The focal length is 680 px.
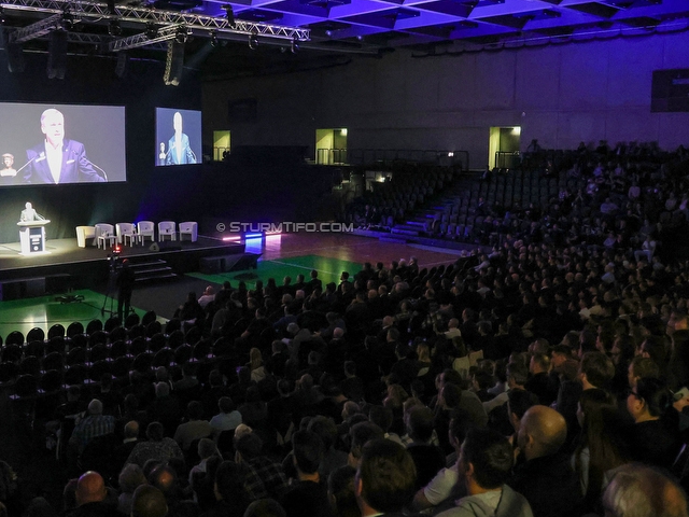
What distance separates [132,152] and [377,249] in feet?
27.3

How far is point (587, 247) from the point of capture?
16952mm

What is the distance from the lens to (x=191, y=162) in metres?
22.7

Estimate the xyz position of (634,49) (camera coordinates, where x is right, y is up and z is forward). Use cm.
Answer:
(918, 667, 2230)

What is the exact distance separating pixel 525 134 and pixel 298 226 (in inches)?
353

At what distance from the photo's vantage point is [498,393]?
576 cm

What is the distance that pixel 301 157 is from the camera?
27032 mm

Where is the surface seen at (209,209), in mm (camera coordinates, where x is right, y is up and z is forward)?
(-4874, 1767, 24273)

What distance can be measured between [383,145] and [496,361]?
22372 millimetres

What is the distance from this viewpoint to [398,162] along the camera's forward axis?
2702 centimetres

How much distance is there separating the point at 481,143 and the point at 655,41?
6.68 m

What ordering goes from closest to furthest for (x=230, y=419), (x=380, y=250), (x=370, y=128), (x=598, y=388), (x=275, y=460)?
1. (x=598, y=388)
2. (x=275, y=460)
3. (x=230, y=419)
4. (x=380, y=250)
5. (x=370, y=128)

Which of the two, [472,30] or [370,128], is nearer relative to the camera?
[472,30]

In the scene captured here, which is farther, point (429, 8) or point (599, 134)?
point (599, 134)

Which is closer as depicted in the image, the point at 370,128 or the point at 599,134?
the point at 599,134

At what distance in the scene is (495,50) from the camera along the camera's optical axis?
2503cm

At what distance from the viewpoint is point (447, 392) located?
15.8ft

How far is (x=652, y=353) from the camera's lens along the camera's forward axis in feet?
18.5

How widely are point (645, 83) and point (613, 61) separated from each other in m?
1.30

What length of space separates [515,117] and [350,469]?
78.1 feet

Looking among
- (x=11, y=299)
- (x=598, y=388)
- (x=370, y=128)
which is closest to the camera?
(x=598, y=388)

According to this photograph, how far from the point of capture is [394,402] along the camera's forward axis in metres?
5.27

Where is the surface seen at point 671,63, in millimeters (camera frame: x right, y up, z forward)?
(9969, 6011, 21632)
